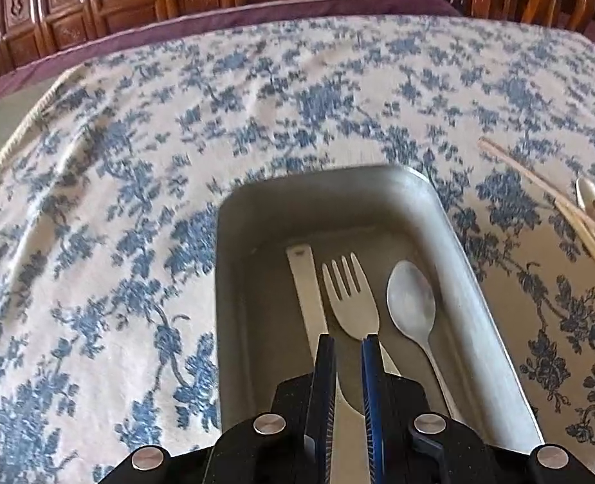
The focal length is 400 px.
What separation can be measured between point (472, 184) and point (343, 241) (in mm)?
121

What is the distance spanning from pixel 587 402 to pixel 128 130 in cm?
47.2

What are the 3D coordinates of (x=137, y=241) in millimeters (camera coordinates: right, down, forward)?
(-123, -1, 285)

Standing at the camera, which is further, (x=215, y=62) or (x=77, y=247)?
(x=215, y=62)

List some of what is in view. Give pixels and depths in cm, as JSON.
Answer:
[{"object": "fork", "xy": [350, 300], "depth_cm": 22.1}, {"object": "grey tray", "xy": [247, 300], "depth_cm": 23.9}]

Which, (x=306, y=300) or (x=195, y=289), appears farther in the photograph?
(x=195, y=289)

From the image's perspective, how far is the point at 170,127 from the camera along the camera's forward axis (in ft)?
1.268

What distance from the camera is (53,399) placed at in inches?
8.07

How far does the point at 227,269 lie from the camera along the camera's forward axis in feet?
0.709

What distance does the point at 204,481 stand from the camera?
63 millimetres

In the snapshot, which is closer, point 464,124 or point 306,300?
point 306,300

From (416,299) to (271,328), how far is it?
0.085 metres

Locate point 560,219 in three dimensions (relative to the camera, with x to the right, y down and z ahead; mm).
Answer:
(203, -19, 258)

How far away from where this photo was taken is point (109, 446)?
0.185 metres

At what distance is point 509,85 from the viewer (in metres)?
0.402

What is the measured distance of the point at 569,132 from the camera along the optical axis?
1.094 ft

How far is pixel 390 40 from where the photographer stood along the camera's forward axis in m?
0.496
